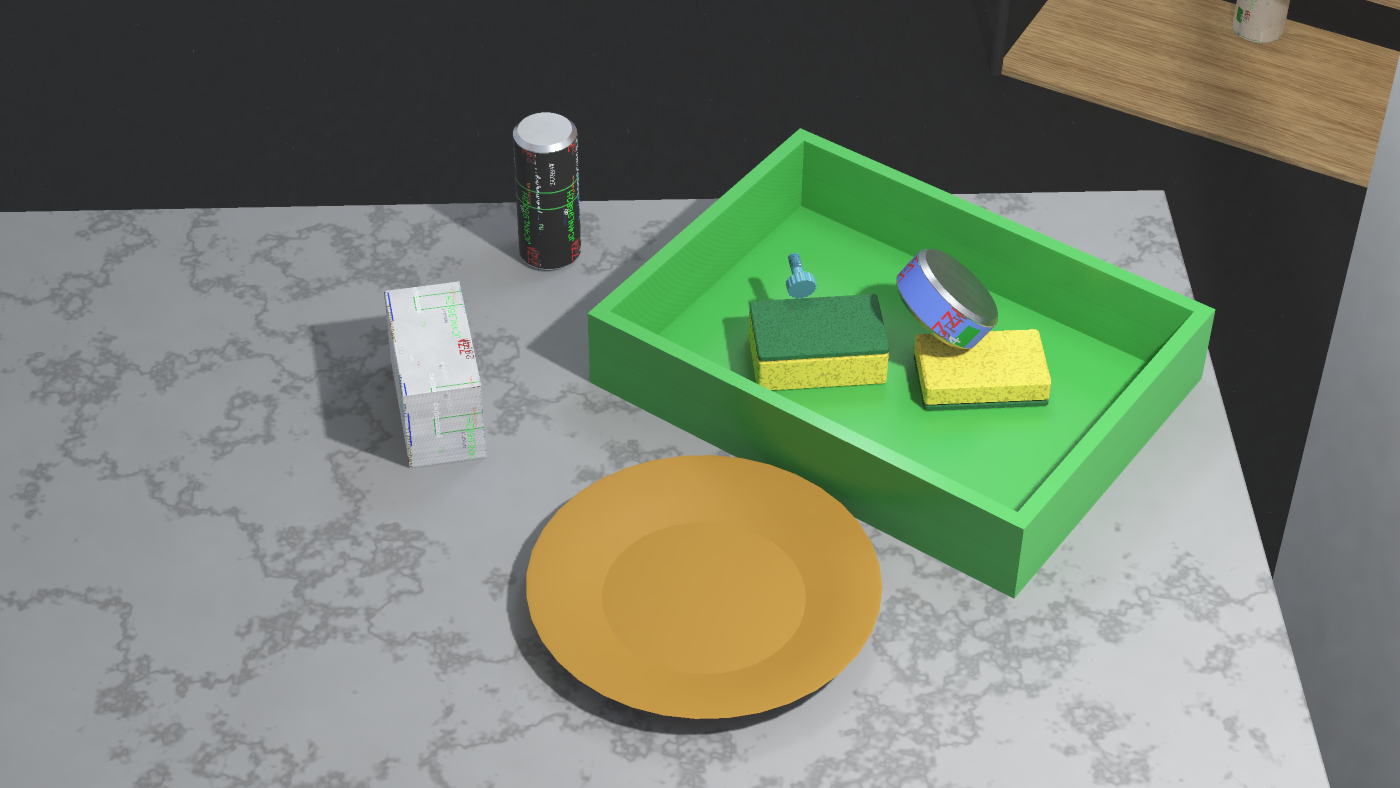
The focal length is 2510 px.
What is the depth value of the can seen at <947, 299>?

Roughly 1.97m.

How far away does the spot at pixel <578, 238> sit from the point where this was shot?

It's roughly 2.13m from the lens.

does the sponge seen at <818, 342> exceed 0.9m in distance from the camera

Yes

